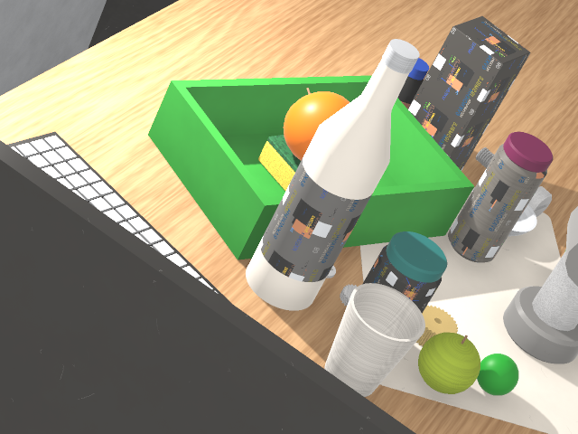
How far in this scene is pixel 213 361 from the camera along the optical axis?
1215 mm

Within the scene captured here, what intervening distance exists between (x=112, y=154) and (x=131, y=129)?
0.191ft

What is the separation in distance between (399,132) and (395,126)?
0.010 metres

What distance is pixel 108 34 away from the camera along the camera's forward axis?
3318 millimetres

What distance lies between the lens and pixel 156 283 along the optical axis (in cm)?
121.1

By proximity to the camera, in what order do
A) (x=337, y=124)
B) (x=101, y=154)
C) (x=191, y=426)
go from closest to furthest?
(x=191, y=426) → (x=337, y=124) → (x=101, y=154)

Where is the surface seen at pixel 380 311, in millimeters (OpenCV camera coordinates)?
(89, 92, 1515)

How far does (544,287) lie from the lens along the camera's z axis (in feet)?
5.464

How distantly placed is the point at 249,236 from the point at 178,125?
16.2 centimetres

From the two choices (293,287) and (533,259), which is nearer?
(293,287)

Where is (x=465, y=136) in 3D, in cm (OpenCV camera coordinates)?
(20.5, -9.4, 180.5)

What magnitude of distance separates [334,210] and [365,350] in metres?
0.137

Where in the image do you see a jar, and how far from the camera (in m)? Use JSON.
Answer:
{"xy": [500, 197], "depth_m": 1.707}

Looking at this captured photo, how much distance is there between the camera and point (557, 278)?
164.4 centimetres

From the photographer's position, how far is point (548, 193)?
6.150ft

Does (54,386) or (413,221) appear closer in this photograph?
(54,386)

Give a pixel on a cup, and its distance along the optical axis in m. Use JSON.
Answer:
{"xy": [368, 347], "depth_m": 1.456}

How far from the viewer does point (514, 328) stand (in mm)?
1671

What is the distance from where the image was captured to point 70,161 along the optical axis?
1583mm
